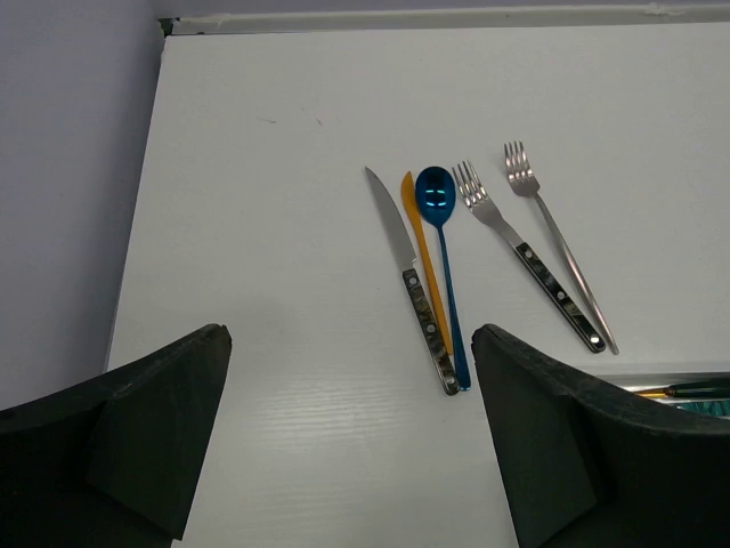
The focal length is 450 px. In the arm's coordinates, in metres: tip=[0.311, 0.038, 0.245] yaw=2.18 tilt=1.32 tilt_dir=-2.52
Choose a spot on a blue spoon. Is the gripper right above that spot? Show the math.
Blue spoon: pixel (435, 183)
Spot straight below the gripper: (366, 420)
Error right in the image ≈ 0.065 m
Error up in the image ≈ 0.211 m
Image right, in the arm's axes = (cos(yaw), sin(yaw)) = (cos(2.18), sin(2.18)) = (-0.572, 0.820)
Image up, in the arm's axes = (-sin(yaw), cos(yaw)) = (-0.820, -0.572)
Move = error right · image right + error up · image up = 0.065 · (-0.572, 0.820) + 0.211 · (-0.820, -0.572) = (-0.210, -0.067) m
New position = tip + move = (0.311, 0.038) + (-0.210, -0.067) = (0.101, -0.029) m
Distance to move = √((-0.210)² + (-0.067)²) = 0.220 m
Lined up (within 0.02 m)? 0.220 ≥ 0.02, so no
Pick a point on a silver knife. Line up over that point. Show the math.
Silver knife: pixel (404, 251)
Spot straight below the gripper: (366, 420)
Error right in the image ≈ 0.036 m
Error up in the image ≈ 0.151 m
Image right, in the arm's axes = (cos(yaw), sin(yaw)) = (cos(2.18), sin(2.18)) = (-0.572, 0.820)
Image up, in the arm's axes = (-sin(yaw), cos(yaw)) = (-0.820, -0.572)
Move = error right · image right + error up · image up = 0.036 · (-0.572, 0.820) + 0.151 · (-0.820, -0.572) = (-0.144, -0.057) m
New position = tip + move = (0.311, 0.038) + (-0.144, -0.057) = (0.167, -0.019) m
Distance to move = √((-0.144)² + (-0.057)²) = 0.155 m
Lined up before the move (within 0.02 m)? 0.155 ≥ 0.02, so no
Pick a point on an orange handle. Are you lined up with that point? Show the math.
Orange handle: pixel (406, 187)
Spot straight below the gripper: (366, 420)
Error right in the image ≈ 0.040 m
Error up in the image ≈ 0.220 m
Image right, in the arm's axes = (cos(yaw), sin(yaw)) = (cos(2.18), sin(2.18)) = (-0.572, 0.820)
Image up, in the arm's axes = (-sin(yaw), cos(yaw)) = (-0.820, -0.572)
Move = error right · image right + error up · image up = 0.040 · (-0.572, 0.820) + 0.220 · (-0.820, -0.572) = (-0.203, -0.093) m
New position = tip + move = (0.311, 0.038) + (-0.203, -0.093) = (0.108, -0.055) m
Distance to move = √((-0.203)² + (-0.093)²) = 0.223 m
Lined up (within 0.02 m)? 0.223 ≥ 0.02, so no
